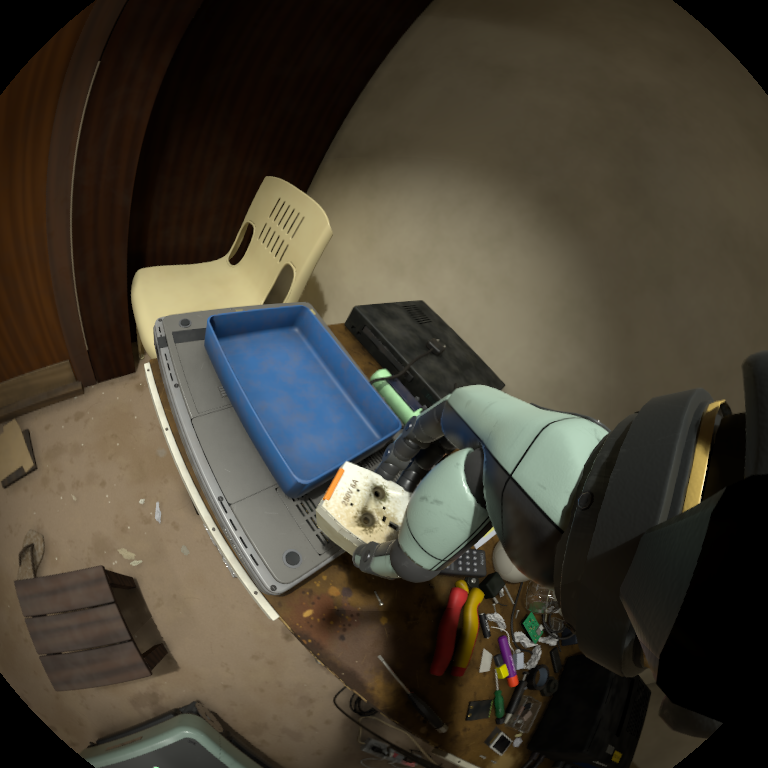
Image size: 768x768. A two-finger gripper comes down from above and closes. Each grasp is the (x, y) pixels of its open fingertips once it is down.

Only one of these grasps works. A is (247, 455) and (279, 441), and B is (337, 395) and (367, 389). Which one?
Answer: B

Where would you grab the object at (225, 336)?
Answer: [[217, 417], [255, 393]]

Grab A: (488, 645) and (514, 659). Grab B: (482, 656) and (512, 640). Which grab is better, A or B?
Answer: B

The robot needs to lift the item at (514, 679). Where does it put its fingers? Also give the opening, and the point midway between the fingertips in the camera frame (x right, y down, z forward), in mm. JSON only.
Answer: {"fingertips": [[484, 661], [513, 646]], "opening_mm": 63, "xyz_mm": [157, 367, 248]}

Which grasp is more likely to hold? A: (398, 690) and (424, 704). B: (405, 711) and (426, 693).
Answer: B

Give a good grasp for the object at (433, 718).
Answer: [[399, 705], [423, 687]]

